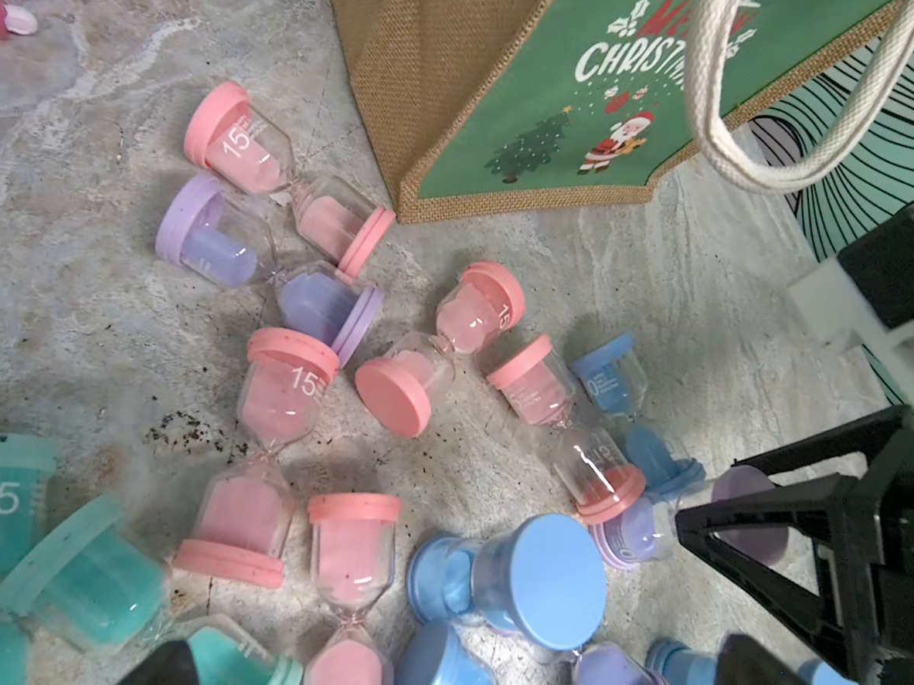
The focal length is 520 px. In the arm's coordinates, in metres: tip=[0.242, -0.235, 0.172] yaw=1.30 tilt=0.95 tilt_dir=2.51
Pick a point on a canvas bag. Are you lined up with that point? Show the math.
Canvas bag: pixel (514, 0)
Spot straight below the gripper: (286, 618)
Gap right in the picture ~ 0.042 m
Gap up in the picture ~ 0.230 m
Picture right, in the arm's axes = (cos(yaw), sin(yaw)) = (cos(1.30), sin(1.30)) = (0.267, 0.964)
Picture up, in the arm's axes = (-sin(yaw), cos(yaw)) = (-0.964, 0.267)
Move = gap right * picture right + gap up * picture up = 0.042 * (0.267, 0.964) + 0.230 * (-0.964, 0.267) = (-0.211, 0.102) m
Goal = tip + move = (0.242, -0.235) + (-0.211, 0.102) = (0.031, -0.133) m
Distance to move = sqrt((-0.211)**2 + 0.102**2) = 0.234 m
Lined up (within 0.02 m)? 0.234 >= 0.02, so no
